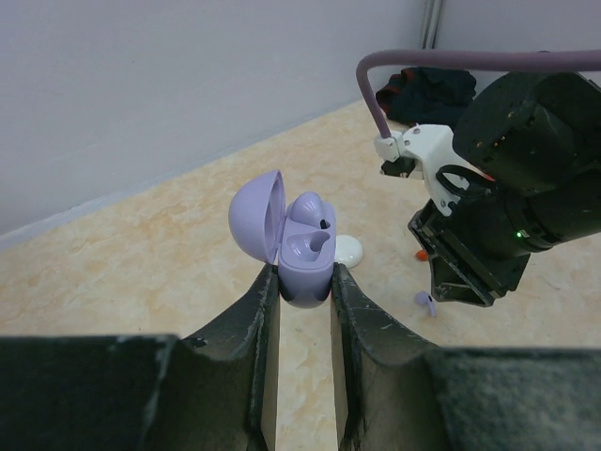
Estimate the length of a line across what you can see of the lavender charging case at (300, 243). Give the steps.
Actual size ≈ 4.5 cm
Edge pixels: (247, 182), (331, 279)
Size in the image = sqrt((331 - 247)^2 + (279 - 182)^2) = 128 px
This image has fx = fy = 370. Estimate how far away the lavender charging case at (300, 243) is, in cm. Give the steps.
Depth = focal length * actual size / size in the image = 370 * 4.5 / 128 = 13.0 cm
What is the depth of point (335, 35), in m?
0.694
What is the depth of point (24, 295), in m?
0.448
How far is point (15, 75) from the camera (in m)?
0.434
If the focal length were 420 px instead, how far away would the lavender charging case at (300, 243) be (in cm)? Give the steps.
Depth = focal length * actual size / size in the image = 420 * 4.5 / 128 = 14.8 cm
